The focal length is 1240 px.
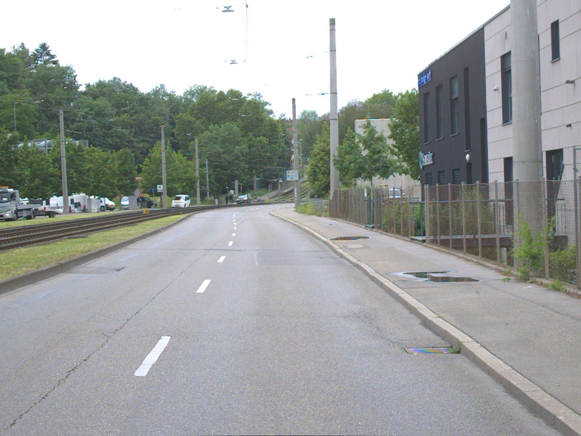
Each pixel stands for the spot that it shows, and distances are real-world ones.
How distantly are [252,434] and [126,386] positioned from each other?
86.5 inches

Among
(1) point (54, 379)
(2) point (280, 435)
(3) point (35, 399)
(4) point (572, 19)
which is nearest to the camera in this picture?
(2) point (280, 435)

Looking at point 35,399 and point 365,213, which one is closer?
point 35,399

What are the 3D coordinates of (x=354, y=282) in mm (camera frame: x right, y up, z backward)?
(1125, -1132, -21912)

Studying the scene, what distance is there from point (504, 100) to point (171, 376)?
34407 mm

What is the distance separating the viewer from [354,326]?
15.0 metres

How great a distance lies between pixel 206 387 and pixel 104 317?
19.2 ft

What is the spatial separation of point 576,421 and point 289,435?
6.41 ft

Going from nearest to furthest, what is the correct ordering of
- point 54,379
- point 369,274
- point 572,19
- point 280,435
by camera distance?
1. point 280,435
2. point 54,379
3. point 369,274
4. point 572,19

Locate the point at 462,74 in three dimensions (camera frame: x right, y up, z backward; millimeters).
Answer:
(7254, 6009, -52625)

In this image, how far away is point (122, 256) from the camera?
30306 millimetres

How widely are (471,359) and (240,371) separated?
249cm

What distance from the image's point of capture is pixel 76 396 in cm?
958

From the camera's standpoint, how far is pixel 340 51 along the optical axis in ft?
256

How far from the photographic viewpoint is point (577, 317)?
14775mm

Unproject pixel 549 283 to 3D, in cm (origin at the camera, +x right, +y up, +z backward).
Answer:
(402, -101, -1933)

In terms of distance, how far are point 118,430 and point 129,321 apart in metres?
7.09

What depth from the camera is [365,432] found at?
8.14m

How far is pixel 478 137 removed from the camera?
49387 millimetres

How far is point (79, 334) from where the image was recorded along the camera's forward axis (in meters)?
13.8

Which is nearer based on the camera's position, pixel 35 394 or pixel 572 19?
pixel 35 394

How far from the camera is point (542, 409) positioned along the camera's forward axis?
9.09 m

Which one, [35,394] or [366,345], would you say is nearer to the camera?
[35,394]
